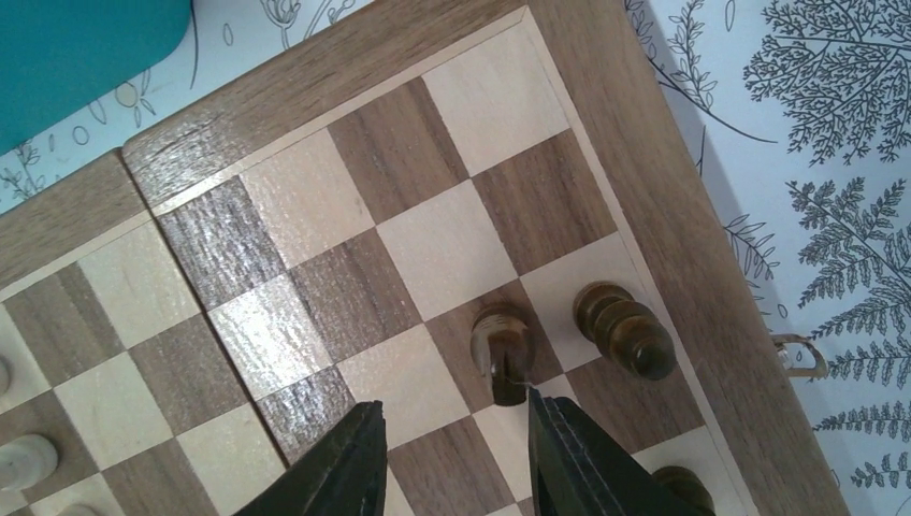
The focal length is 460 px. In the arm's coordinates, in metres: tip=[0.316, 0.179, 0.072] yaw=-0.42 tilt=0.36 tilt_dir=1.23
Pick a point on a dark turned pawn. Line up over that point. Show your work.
Dark turned pawn: at (618, 323)
Going straight down, the gripper lands at: (472, 368)
Error right in the picture: about 0.033 m
Error up in the picture: about 0.020 m
Picture right, in the arm's axes = (cos(yaw), sin(yaw)) = (cos(-0.42), sin(-0.42)) = (0.913, -0.408)
Picture up, in the arm's axes = (-sin(yaw), cos(yaw)) = (0.408, 0.913)
Move = error right * picture right + error up * picture up = 0.033 * (0.913, -0.408) + 0.020 * (0.408, 0.913) = (0.038, 0.005) m
Goal = tip + move = (0.316, 0.179) + (0.038, 0.005) = (0.354, 0.184) m
Length of the move = sqrt(0.038^2 + 0.005^2) = 0.038 m
Lined up to begin with (within 0.02 m)? 0.038 >= 0.02, so no
